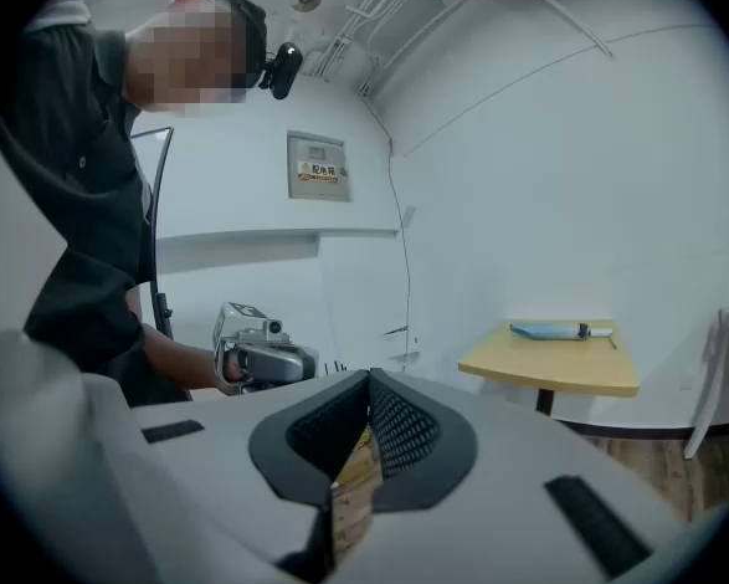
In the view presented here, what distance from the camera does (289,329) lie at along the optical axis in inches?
45.53

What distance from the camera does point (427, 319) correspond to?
4.876 ft

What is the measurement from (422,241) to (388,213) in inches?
14.07

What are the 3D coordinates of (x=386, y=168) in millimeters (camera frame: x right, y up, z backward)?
(186, 1069, -1424)

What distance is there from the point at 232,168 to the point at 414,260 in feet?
4.749

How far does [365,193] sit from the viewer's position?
4.305 ft

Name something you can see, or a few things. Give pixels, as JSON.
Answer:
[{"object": "umbrella", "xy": [555, 331]}]

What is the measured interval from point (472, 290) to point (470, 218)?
0.469m

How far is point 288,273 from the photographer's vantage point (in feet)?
3.817

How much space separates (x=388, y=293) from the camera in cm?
142.0

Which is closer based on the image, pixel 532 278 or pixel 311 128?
pixel 532 278

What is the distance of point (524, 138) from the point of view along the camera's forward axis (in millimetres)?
623

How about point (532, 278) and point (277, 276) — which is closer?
point (532, 278)

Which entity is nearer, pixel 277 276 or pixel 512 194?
pixel 512 194

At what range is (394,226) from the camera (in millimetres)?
1421

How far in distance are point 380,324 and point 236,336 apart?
3.926ft

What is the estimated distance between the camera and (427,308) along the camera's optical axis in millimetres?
1472

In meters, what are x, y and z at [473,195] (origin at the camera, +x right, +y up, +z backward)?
(0.681, 0.597, -0.978)
